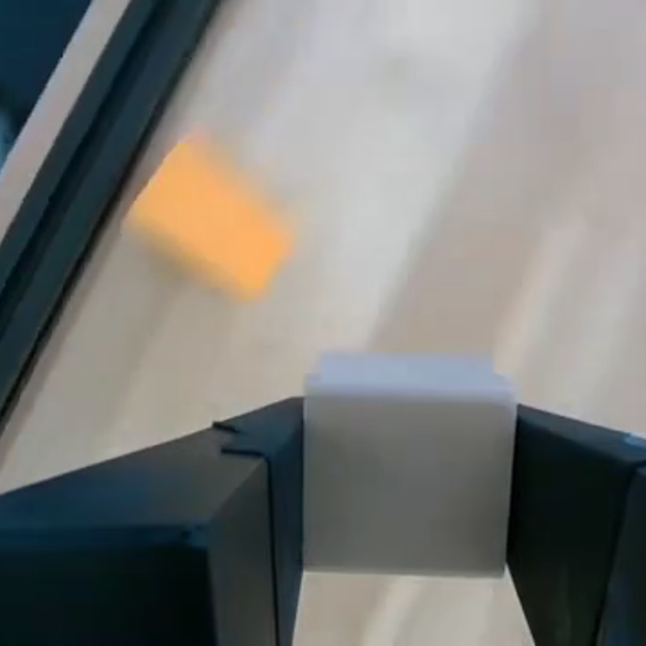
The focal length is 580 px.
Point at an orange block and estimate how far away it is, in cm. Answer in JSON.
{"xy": [212, 218], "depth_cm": 19.6}
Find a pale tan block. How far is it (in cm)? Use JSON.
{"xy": [408, 462], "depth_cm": 9.3}
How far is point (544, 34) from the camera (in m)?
0.23
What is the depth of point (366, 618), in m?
0.22
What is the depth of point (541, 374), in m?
0.23
